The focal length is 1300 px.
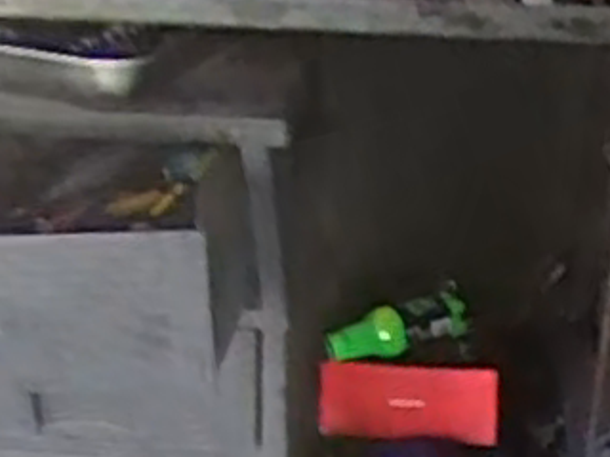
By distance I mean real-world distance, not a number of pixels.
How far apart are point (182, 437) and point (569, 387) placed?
1.892 feet

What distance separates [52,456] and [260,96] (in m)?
0.370

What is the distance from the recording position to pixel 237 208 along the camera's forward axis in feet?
3.499

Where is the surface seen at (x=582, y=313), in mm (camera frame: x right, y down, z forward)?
(324, 99, 1497)

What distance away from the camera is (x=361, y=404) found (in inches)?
55.35

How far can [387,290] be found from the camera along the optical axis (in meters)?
1.626

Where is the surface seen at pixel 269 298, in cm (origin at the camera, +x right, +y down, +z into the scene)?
(-2.9, 5.7, 106.6)

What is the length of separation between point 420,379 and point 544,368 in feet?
0.609

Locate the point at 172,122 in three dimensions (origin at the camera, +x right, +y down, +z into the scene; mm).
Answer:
(-101, -80, 1013)

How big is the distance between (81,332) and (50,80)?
207 millimetres

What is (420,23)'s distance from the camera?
897 mm

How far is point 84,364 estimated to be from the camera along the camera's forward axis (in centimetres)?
92.9

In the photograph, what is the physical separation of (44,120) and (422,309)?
57.4 centimetres

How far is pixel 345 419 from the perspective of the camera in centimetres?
140.8

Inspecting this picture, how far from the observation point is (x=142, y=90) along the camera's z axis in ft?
3.450

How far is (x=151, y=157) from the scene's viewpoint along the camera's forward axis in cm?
109.8

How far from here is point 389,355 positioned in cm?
144.2

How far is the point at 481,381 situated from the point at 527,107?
0.973ft
